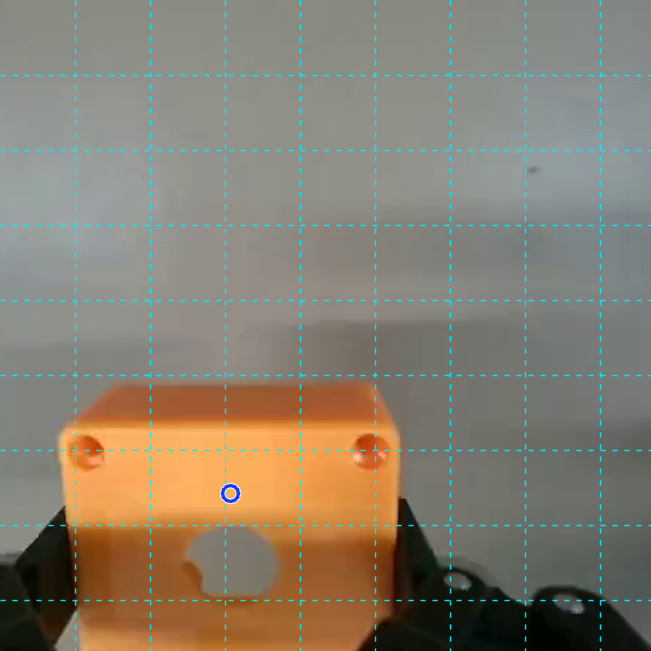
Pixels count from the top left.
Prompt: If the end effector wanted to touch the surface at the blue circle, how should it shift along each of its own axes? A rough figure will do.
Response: 0 cm to the left, 2 cm up and 4 cm back

